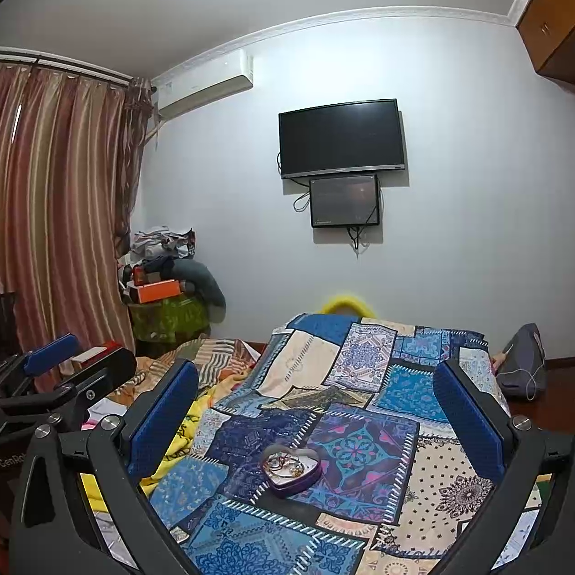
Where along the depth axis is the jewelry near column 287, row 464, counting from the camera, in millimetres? 387 mm
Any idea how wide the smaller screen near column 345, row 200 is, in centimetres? 38.1 cm
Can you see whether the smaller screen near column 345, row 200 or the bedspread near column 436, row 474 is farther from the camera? the smaller screen
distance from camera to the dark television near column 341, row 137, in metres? 1.445 m
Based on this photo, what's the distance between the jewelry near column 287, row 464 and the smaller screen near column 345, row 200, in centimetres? 137.0 cm
